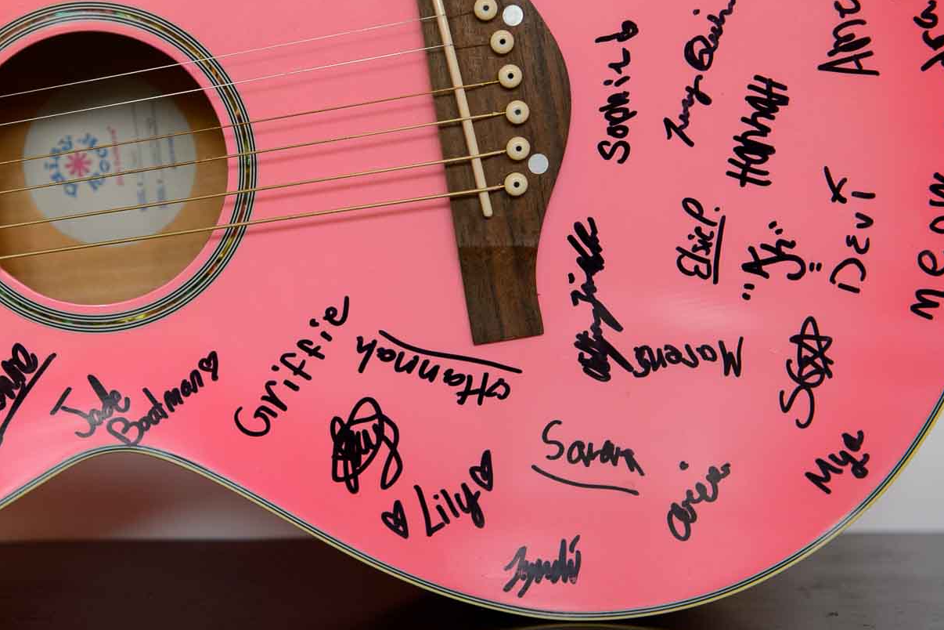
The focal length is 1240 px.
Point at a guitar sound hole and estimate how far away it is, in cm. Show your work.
Pixel: (92, 166)
Edge pixels: (59, 35), (126, 298)
Span in pixels = √((126 − 59)² + (298 − 35)²) = 271 px
Physical span ≈ 9.9 cm
Depth = focal length × physical span ÷ span in pixels = 1240 × 9.9 ÷ 271 = 45.3 cm
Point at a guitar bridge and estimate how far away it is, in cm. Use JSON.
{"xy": [484, 93], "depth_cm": 37.2}
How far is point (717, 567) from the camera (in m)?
0.361
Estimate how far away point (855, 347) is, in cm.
35.4
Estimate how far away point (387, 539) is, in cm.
37.4
